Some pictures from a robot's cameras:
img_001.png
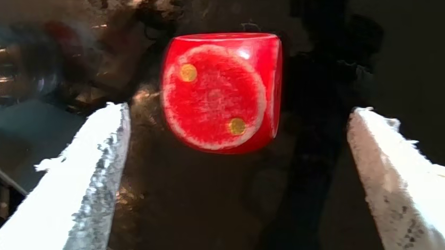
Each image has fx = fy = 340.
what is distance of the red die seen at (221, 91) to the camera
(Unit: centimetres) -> approximately 14.1cm
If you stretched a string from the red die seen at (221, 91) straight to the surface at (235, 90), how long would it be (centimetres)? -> approximately 0.6cm
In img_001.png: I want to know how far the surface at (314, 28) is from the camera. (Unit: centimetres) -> approximately 18.0cm
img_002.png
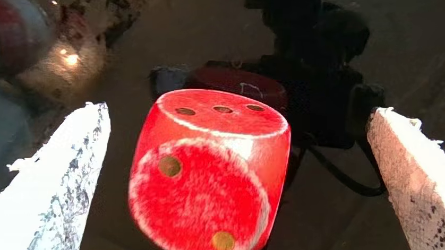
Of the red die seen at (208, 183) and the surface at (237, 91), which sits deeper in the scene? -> the surface at (237, 91)
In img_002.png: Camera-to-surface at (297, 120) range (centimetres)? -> approximately 15.2cm
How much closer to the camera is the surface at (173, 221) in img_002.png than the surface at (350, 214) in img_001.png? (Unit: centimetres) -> 9.3cm
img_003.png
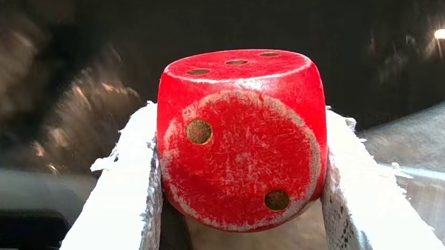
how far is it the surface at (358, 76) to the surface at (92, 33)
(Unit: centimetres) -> approximately 14.8cm
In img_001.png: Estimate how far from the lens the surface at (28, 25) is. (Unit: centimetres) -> approximately 22.2cm
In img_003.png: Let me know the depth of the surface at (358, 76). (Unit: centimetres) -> approximately 18.8cm
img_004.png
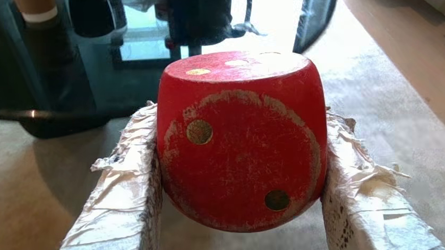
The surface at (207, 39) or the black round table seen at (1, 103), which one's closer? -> the black round table seen at (1, 103)
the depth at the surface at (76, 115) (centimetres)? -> approximately 42.1cm
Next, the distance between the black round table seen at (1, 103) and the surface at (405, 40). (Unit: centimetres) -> approximately 145.6cm
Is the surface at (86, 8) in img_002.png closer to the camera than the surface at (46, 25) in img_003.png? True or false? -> true
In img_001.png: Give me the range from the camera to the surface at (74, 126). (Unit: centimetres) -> approximately 23.4cm
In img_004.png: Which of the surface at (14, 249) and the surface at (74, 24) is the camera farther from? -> the surface at (14, 249)
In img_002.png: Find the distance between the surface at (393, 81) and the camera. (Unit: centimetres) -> approximately 14.1cm
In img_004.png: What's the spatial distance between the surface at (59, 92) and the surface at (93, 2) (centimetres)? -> approximately 25.5cm
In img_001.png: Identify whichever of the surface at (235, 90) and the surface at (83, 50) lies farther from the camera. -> the surface at (83, 50)
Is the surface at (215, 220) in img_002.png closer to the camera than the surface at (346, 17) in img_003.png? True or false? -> true
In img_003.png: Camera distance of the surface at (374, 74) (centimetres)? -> approximately 18.8cm
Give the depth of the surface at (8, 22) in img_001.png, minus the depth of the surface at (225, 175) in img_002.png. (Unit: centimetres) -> 12.8cm
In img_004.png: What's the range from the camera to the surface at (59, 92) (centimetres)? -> approximately 44.9cm
